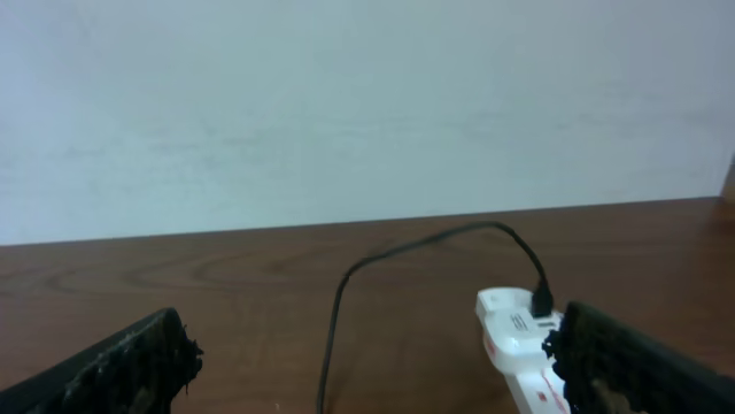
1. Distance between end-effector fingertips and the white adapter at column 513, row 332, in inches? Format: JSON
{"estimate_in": 9.7}
